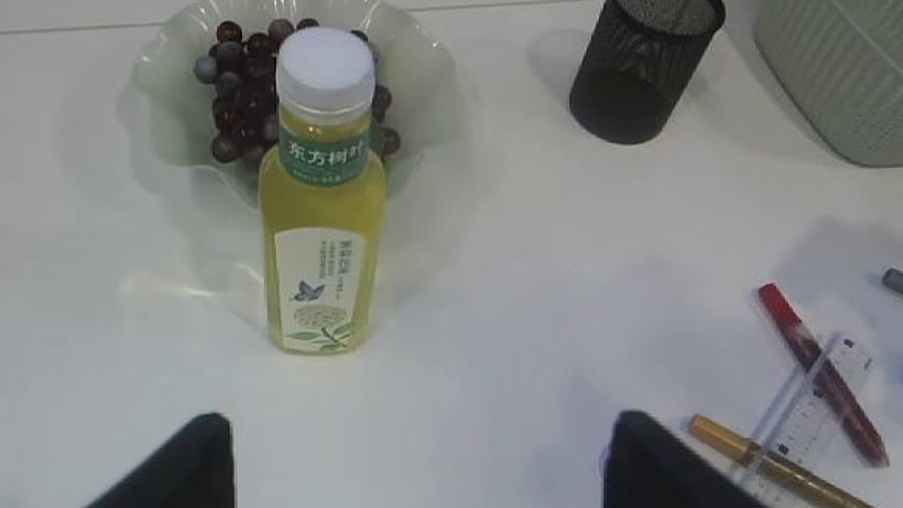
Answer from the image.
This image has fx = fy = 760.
Query: How far are the gripper fingertips from the bottle at x=321, y=210? Round it.
Result: ~24 cm
